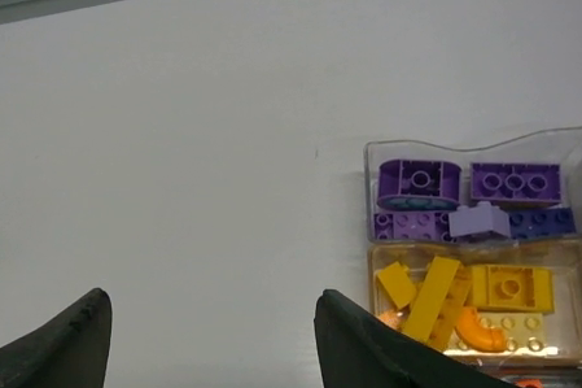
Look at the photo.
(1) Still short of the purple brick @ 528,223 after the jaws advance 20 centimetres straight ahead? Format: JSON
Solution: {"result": false}
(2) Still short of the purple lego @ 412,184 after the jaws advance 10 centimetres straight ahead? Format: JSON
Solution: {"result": true}
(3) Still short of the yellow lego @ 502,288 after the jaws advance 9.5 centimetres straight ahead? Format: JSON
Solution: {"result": true}
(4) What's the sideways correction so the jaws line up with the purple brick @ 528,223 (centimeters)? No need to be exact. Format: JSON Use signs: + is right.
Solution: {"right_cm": 24}
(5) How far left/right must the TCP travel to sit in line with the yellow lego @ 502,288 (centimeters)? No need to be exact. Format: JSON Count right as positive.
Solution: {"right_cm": 21}
